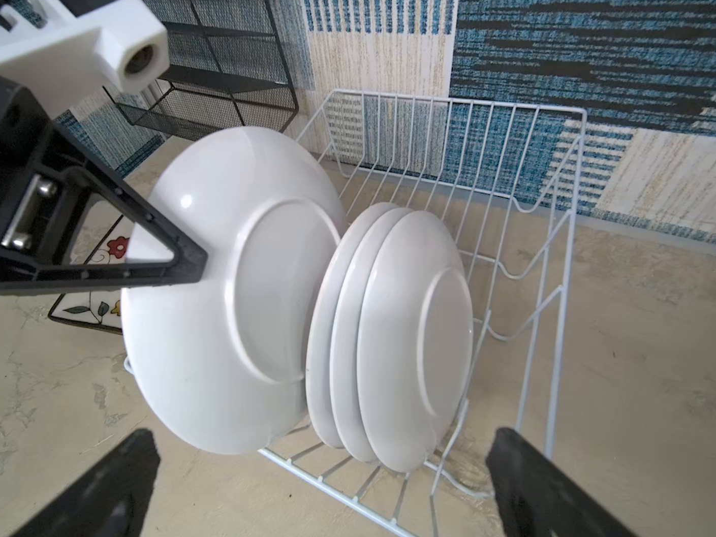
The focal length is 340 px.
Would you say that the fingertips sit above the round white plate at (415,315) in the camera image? No.
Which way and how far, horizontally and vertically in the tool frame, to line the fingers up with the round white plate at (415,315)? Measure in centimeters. You'd move 6.0cm to the right and 4.6cm down.
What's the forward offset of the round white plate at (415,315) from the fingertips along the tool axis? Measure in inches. Around 5.0in forward.
